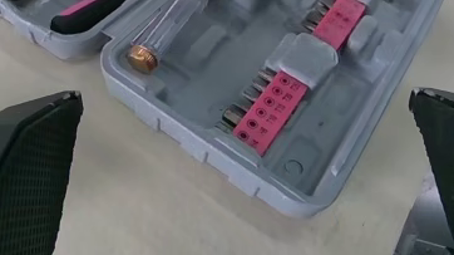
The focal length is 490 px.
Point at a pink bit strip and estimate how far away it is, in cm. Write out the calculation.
Position in the image: (267, 116)
Edges: (256, 101), (285, 122)
Size in the image = sqrt((285 - 256)^2 + (122 - 101)^2) = 36 px
Real size: about 1.6 cm
Depth = focal length * real size / size in the image = 490 * 1.6 / 36 = 21.8 cm
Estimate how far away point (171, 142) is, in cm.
22.1
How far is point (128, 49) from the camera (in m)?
0.226
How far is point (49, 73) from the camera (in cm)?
23.5
